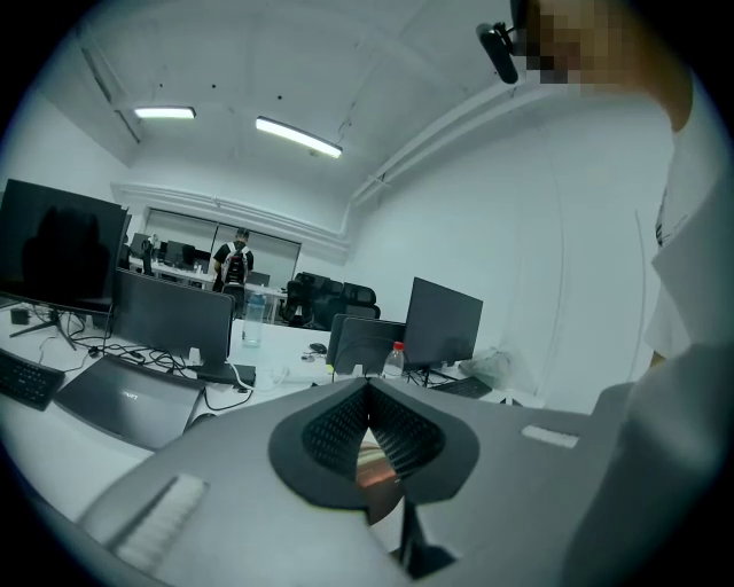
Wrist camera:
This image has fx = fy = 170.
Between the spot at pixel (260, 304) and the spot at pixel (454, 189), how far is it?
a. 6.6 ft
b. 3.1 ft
a. 6.6 ft
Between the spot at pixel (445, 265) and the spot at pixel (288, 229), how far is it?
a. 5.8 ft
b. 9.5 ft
b. 9.5 ft
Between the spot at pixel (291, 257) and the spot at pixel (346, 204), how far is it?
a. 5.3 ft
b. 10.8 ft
a. 5.3 ft
